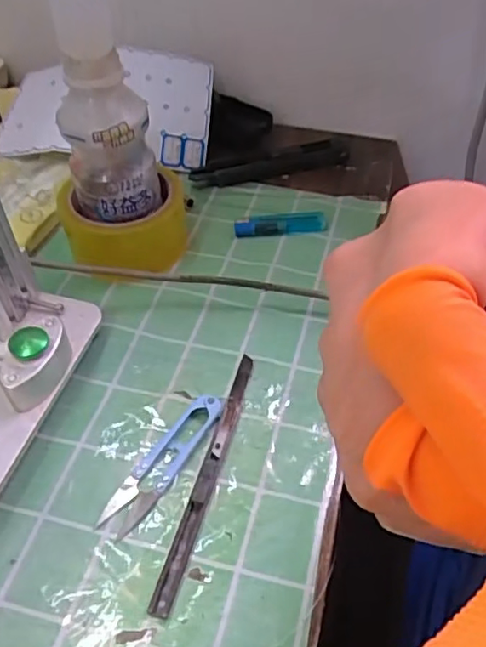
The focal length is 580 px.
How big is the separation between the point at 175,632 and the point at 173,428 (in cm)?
11.9

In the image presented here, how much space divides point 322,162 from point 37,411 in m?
0.354

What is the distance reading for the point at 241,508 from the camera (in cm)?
33.3

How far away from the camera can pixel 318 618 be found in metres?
0.292

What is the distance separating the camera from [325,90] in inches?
25.13

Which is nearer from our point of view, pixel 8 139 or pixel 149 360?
pixel 149 360

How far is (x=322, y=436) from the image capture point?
14.44 inches

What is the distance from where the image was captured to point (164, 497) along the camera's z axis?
1.107ft

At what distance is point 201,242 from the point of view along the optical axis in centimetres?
49.5

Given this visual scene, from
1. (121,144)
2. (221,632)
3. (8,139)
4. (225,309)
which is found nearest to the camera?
(221,632)

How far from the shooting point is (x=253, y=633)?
0.944 ft

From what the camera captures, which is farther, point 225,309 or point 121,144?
point 225,309

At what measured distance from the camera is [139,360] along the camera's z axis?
406mm

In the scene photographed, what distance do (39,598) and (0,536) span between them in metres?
0.045

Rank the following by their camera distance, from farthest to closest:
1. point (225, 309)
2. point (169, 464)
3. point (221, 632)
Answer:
point (225, 309) → point (169, 464) → point (221, 632)

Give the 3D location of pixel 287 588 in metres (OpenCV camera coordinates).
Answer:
(0.024, 0.141, 0.303)

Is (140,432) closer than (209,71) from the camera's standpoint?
Yes

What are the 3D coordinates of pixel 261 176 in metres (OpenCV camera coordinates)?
(0.018, -0.138, 0.546)

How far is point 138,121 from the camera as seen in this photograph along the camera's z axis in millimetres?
404

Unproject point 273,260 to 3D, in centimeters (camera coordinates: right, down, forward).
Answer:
(2.5, -5.1, 47.4)

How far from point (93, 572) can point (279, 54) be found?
49.5 centimetres

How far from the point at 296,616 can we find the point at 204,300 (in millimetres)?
233

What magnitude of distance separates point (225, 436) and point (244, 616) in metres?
0.105
